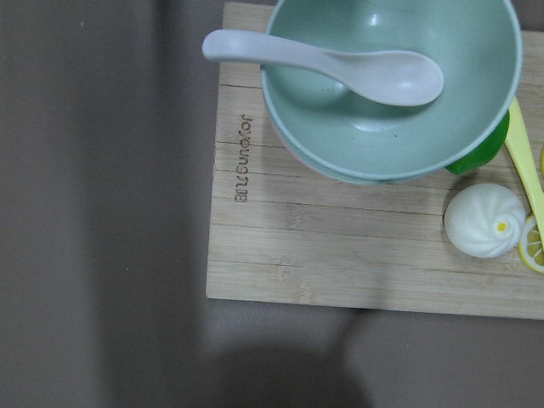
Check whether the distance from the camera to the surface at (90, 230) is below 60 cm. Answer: Yes
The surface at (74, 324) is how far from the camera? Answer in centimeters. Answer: 34.4 cm.
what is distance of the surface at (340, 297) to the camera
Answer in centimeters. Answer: Depth: 33.5 cm.
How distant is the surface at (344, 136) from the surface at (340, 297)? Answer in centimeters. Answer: approx 14.6 cm
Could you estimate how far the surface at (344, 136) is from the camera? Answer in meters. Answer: 0.257 m from the camera.
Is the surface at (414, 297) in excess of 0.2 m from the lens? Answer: Yes
